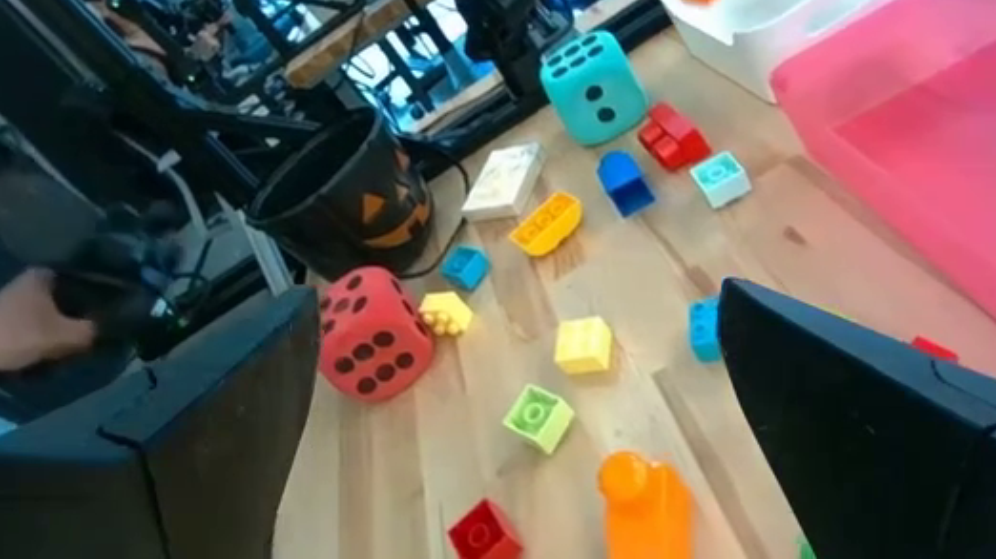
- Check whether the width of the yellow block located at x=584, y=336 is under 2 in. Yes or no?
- Yes.
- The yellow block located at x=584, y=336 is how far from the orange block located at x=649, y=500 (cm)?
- 14.0 cm.
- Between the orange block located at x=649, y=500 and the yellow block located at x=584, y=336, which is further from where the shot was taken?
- The yellow block.
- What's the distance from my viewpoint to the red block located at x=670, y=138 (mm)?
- 526 mm.
